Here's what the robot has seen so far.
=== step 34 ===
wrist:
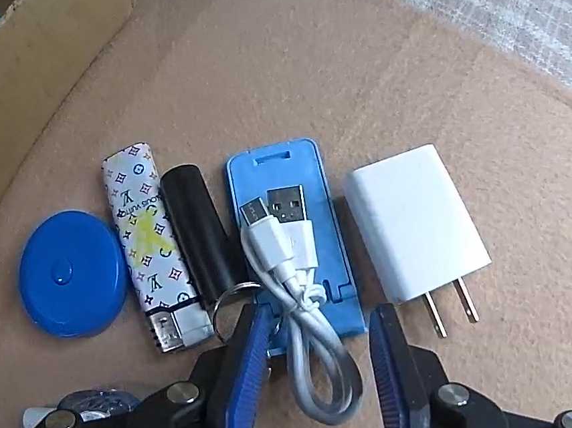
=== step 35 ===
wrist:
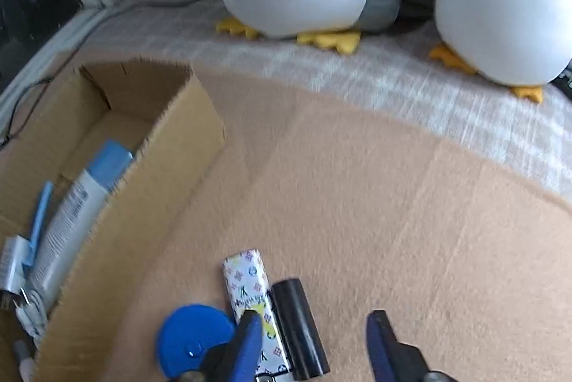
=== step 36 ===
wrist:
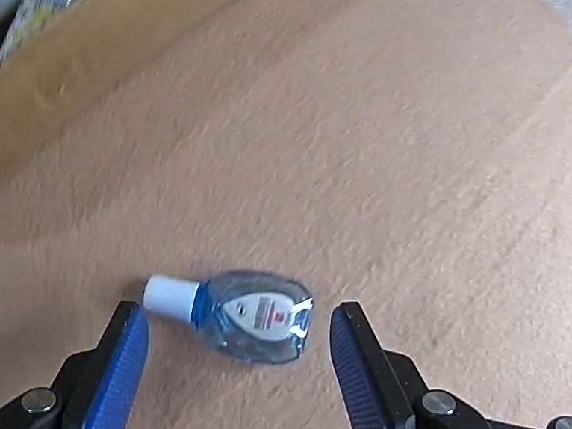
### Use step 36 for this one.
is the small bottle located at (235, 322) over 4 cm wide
No

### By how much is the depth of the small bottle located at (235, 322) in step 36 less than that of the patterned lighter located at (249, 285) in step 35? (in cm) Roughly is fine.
2

